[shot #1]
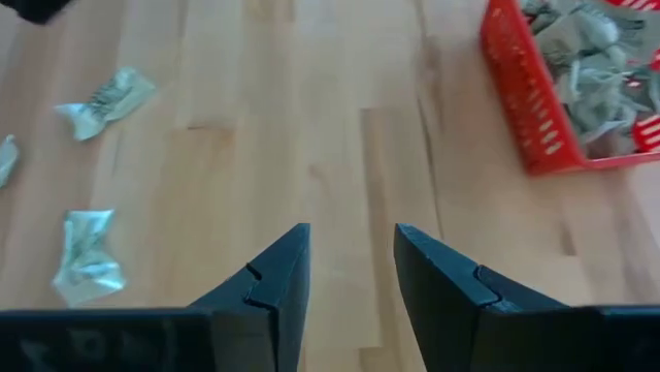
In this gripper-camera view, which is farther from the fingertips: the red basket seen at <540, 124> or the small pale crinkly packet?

The small pale crinkly packet

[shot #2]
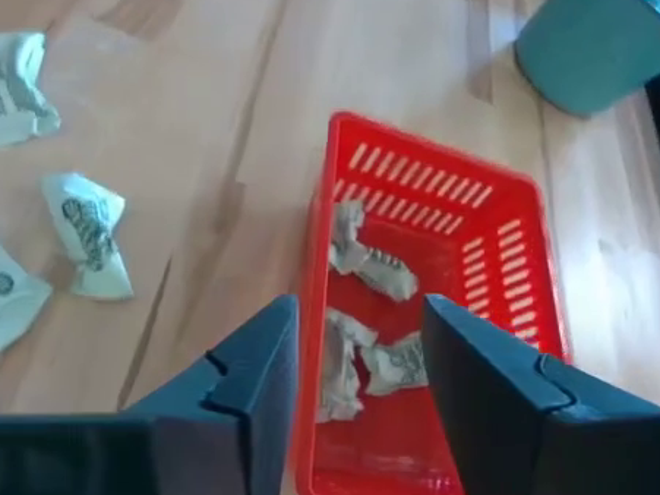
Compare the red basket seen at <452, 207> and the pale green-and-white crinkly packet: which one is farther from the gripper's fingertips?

The pale green-and-white crinkly packet

